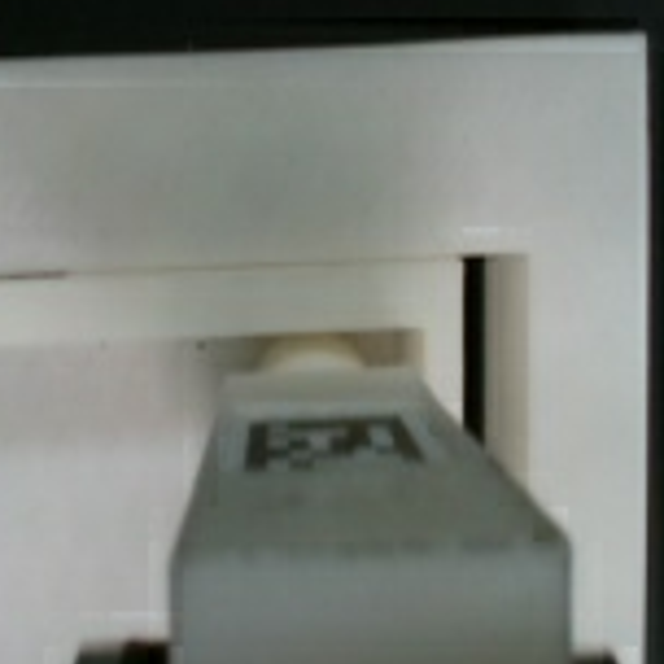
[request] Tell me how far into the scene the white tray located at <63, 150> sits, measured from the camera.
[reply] ~117 mm
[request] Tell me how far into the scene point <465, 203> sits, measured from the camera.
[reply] ~120 mm
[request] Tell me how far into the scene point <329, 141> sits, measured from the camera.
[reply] ~118 mm
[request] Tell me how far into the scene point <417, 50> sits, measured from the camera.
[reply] ~118 mm
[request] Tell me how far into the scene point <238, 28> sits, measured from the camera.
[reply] ~143 mm
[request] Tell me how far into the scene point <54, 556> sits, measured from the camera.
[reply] ~147 mm
